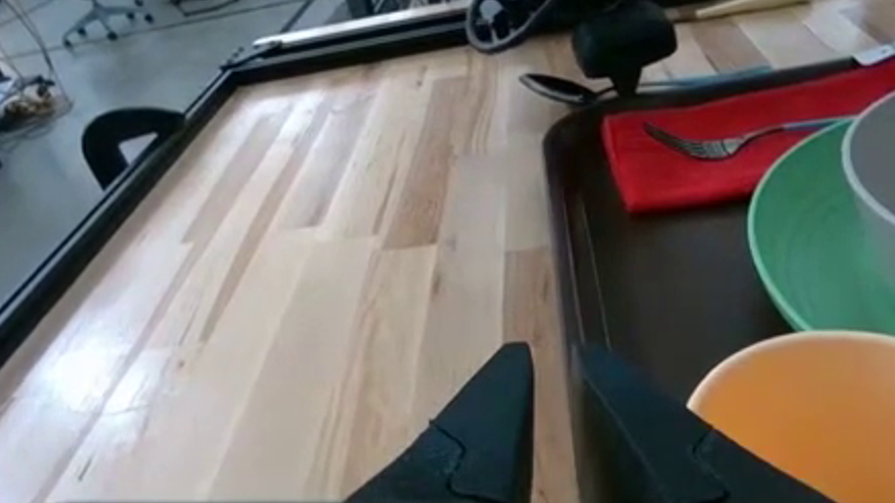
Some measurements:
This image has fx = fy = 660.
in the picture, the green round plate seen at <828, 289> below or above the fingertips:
above
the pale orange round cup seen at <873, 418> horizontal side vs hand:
right
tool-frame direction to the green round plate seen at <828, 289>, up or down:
down
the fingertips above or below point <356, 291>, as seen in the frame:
below
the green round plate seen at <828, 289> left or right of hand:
right
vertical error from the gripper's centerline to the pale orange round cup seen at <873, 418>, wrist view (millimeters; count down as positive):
49
